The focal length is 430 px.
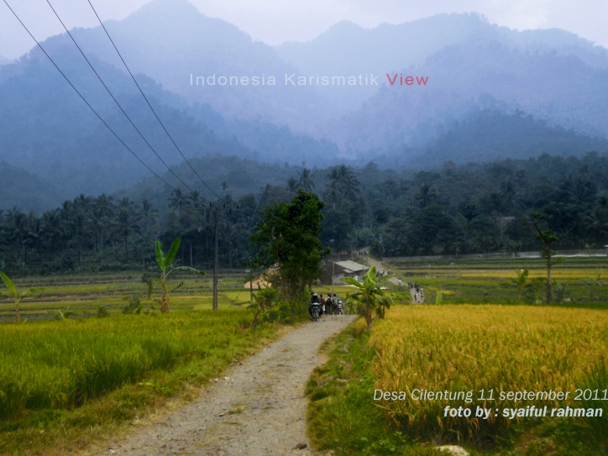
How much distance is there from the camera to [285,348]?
11666 mm

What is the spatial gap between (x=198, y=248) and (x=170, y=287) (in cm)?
3448

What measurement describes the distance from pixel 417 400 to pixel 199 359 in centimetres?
590

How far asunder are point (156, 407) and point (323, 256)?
16.4m

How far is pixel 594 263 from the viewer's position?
147 ft

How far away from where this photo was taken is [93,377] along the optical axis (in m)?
6.40

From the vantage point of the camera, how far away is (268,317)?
15784mm

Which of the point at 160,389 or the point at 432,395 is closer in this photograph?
the point at 432,395

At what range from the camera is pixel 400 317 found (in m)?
14.5

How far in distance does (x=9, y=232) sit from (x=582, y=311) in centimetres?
7907

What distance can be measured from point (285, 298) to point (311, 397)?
43.6 feet

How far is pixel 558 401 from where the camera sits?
166 inches

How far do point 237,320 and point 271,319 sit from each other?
1.73m

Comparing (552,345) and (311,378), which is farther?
(311,378)

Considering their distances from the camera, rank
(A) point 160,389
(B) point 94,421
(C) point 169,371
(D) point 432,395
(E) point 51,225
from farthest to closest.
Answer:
(E) point 51,225 > (C) point 169,371 > (A) point 160,389 > (B) point 94,421 > (D) point 432,395

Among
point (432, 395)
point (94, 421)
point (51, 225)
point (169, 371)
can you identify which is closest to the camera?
point (432, 395)

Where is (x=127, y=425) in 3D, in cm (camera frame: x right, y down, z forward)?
(-228, 254, 557)

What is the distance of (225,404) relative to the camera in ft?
21.8

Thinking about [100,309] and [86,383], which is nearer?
[86,383]

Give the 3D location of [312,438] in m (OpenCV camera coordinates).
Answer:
(0.10, 2.46, 5.06)

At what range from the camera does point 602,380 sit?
3.99 meters

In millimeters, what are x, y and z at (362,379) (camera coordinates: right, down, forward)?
(880, 2283, 6559)

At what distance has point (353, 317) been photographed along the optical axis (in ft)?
71.3
